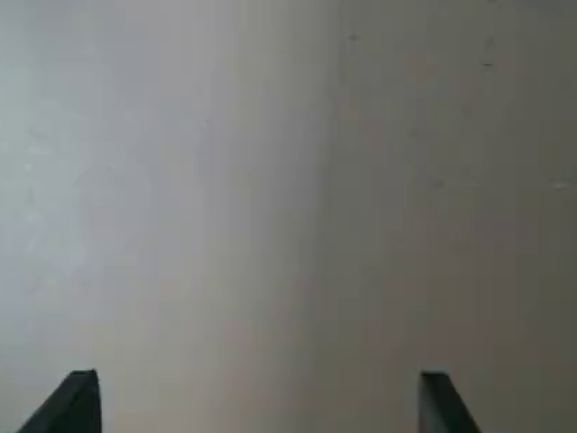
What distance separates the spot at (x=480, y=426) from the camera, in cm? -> Approx. 58.0 cm.
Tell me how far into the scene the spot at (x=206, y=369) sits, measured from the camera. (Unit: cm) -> Approx. 58.7 cm.
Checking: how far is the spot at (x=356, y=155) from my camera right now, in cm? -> Approx. 50.4 cm.
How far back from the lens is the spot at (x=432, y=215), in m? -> Approx. 0.515 m.
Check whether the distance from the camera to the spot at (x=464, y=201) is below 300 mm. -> No.
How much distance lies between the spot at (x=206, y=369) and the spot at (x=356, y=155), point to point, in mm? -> Approx. 281 mm.
